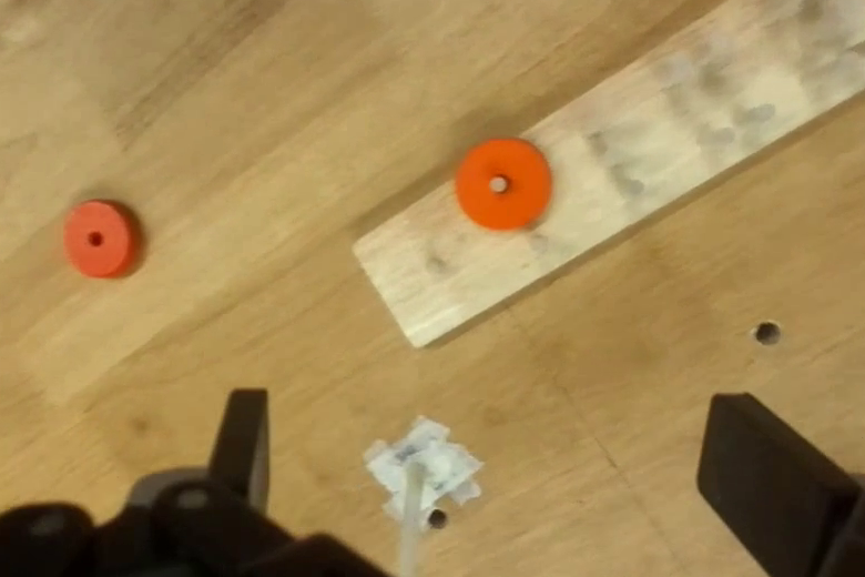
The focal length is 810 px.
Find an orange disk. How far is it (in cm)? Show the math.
Pixel: (504, 171)
Edges: (456, 184), (550, 184)
Span in the image = 550 - 456 = 94 px
Physical span ≈ 3.7 cm
Distance from the camera = focal length × physical span / span in the image = 810 × 3.7 / 94 = 31.9 cm
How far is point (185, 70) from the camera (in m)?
0.373
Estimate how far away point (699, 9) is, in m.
0.320
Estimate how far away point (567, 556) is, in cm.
36.1
